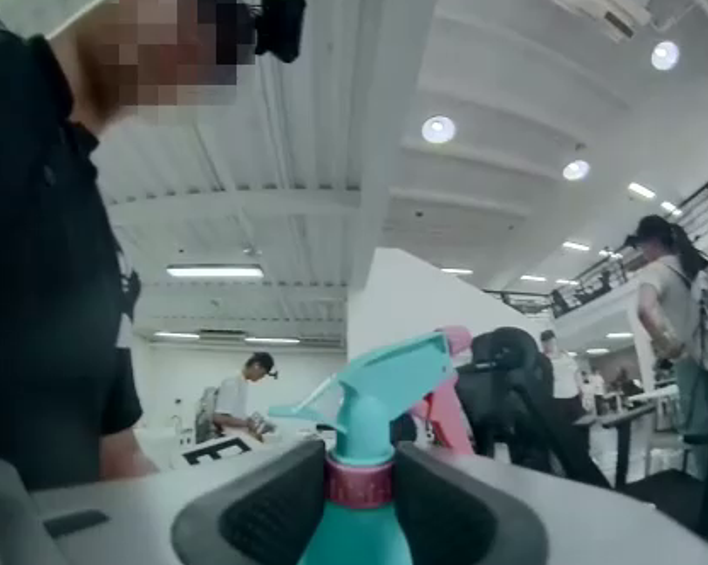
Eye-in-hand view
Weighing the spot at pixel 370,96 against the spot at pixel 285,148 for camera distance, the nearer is the spot at pixel 370,96.
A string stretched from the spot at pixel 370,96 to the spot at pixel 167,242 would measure 9.1 ft.
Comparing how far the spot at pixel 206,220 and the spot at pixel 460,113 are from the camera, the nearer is the spot at pixel 206,220.
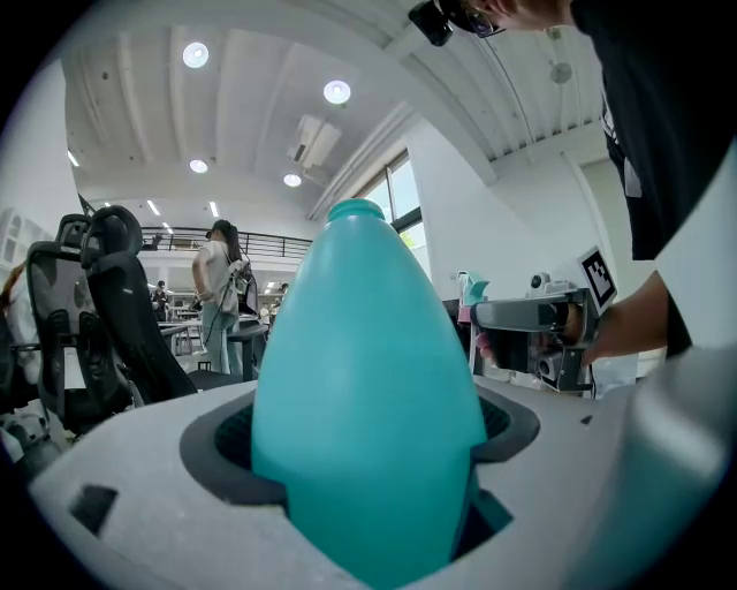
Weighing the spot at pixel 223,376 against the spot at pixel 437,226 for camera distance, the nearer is the spot at pixel 223,376.
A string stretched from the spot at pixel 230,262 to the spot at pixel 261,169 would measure 18.2 ft.
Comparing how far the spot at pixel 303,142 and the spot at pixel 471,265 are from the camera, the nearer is the spot at pixel 471,265.
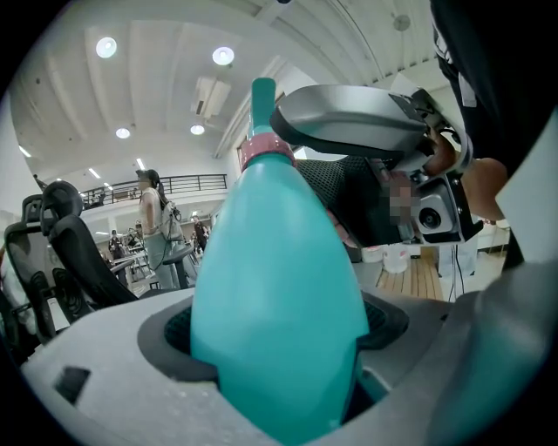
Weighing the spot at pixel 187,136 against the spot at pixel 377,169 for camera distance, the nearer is the spot at pixel 377,169.
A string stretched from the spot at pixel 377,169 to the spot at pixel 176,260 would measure 2.7 ft.
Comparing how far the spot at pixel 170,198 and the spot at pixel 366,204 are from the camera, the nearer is the spot at pixel 366,204.
